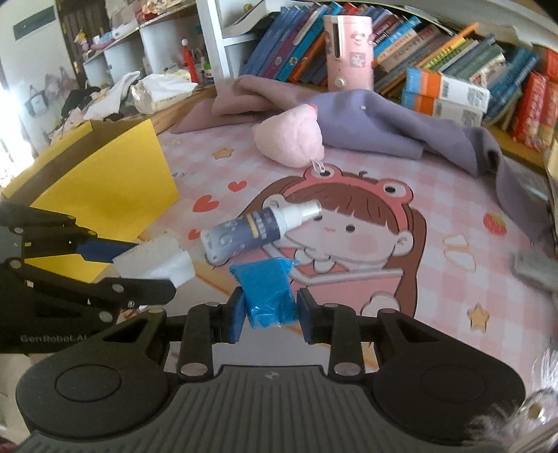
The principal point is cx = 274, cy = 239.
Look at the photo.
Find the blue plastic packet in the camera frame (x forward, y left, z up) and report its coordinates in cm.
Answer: [13.5, 0.3, -2.5]
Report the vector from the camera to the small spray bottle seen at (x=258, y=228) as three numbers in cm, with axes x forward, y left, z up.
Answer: [23.4, 1.0, 0.3]
